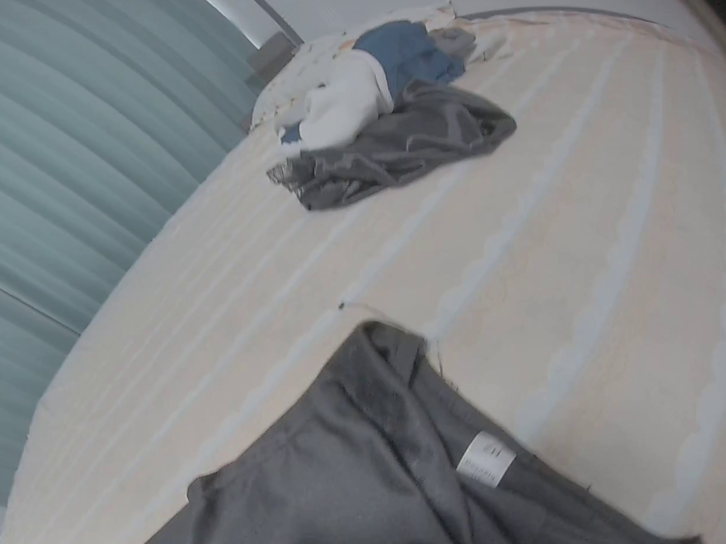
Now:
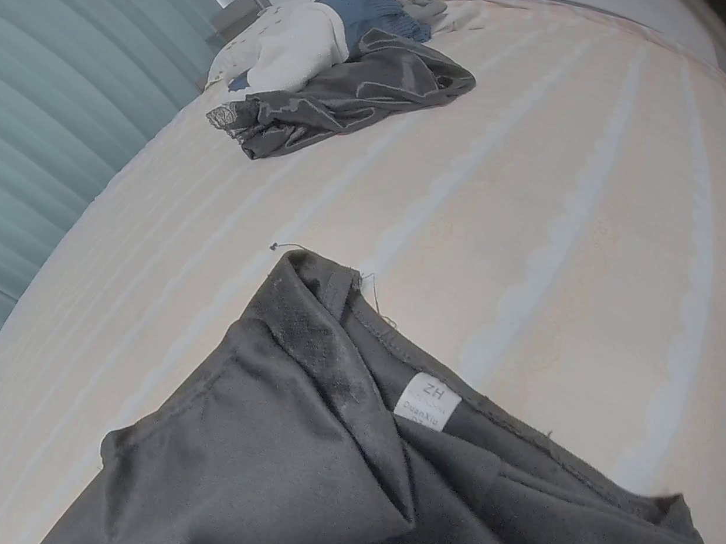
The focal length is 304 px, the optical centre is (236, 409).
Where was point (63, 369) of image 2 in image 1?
[136, 408]
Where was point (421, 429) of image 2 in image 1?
[480, 486]
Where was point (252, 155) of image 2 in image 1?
[310, 208]
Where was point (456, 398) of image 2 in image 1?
[511, 456]
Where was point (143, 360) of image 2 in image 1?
[220, 407]
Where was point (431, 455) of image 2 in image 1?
[488, 507]
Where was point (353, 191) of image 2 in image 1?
[413, 250]
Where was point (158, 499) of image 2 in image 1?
[242, 538]
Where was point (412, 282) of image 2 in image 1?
[471, 346]
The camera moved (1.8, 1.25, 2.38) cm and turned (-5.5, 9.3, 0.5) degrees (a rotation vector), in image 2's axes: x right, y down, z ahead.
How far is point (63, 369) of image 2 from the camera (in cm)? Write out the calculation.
Same point in image 1: (136, 408)
Lens distortion: too large to triangulate
Depth by eye ≈ 34.7 cm
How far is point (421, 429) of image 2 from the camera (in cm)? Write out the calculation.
Same point in image 1: (480, 486)
Lens distortion: too large to triangulate
Depth by eye ≈ 9.6 cm
